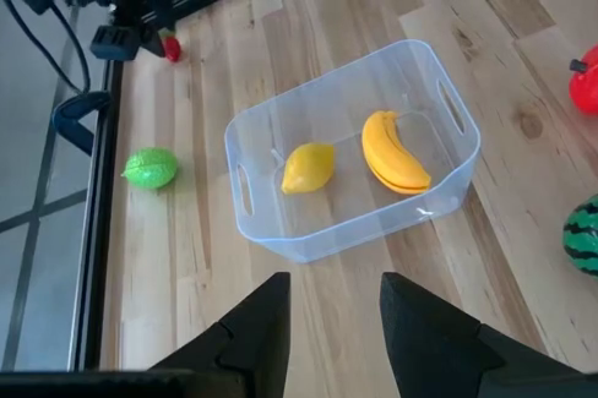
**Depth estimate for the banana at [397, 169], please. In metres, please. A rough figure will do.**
0.34 metres

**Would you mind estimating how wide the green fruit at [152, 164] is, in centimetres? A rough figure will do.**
6 centimetres

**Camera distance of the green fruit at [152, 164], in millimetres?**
450 millimetres

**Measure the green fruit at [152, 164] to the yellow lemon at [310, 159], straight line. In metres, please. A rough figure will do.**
0.19 metres

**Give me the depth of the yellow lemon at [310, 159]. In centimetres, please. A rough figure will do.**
38 centimetres

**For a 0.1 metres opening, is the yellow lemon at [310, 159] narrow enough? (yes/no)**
Yes

